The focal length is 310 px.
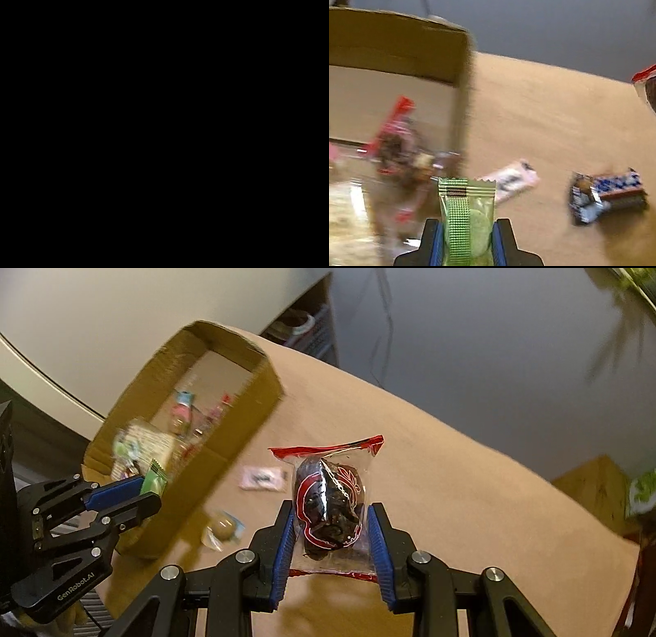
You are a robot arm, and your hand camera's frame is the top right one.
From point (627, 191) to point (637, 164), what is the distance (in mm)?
56

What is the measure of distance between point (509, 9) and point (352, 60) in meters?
0.520

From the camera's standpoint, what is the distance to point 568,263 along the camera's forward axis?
212 mm

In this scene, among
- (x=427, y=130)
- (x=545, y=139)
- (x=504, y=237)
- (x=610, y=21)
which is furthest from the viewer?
(x=610, y=21)

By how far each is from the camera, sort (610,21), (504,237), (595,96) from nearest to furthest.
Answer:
1. (504,237)
2. (595,96)
3. (610,21)

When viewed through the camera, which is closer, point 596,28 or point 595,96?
point 595,96

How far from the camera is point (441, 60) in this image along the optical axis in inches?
9.82

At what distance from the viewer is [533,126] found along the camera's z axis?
0.269 meters

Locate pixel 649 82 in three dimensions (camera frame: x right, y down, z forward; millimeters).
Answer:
(90, -29, 160)

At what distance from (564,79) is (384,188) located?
213 mm

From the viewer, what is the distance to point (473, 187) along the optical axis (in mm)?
126

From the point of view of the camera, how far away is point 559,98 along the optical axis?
29.4 cm

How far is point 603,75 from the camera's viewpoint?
0.866m

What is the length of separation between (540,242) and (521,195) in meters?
0.038

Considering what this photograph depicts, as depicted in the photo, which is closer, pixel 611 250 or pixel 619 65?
pixel 611 250

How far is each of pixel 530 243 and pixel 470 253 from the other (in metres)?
0.109

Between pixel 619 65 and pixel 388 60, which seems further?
pixel 619 65

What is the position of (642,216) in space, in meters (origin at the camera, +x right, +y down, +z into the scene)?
(0.137, 0.073, 0.248)

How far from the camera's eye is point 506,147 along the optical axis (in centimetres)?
25.1

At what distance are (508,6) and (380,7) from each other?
12.04 inches

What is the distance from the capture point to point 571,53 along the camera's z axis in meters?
0.799

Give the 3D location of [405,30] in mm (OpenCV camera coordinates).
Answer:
(-67, -82, 228)

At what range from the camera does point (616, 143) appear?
28.4 centimetres
